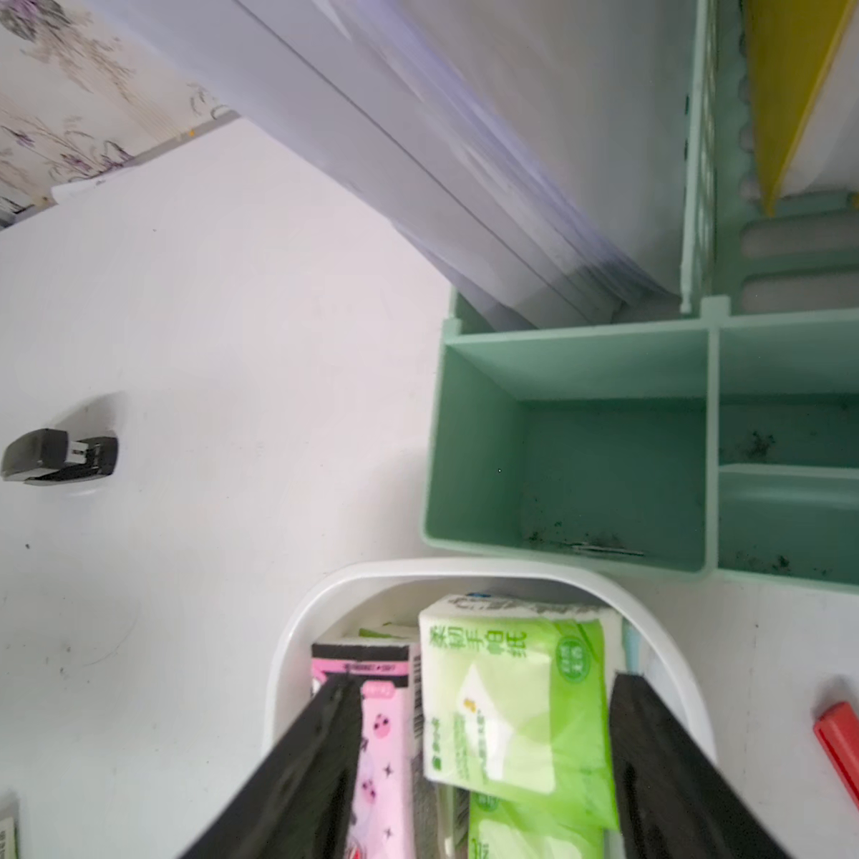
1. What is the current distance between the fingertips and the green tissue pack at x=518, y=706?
0.066m.
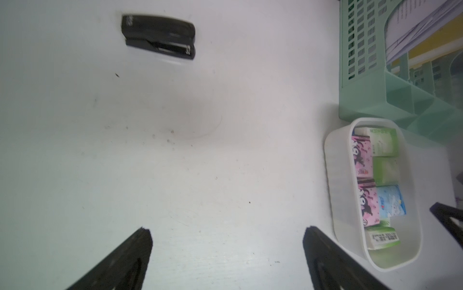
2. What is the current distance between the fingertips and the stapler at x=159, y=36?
0.262m.
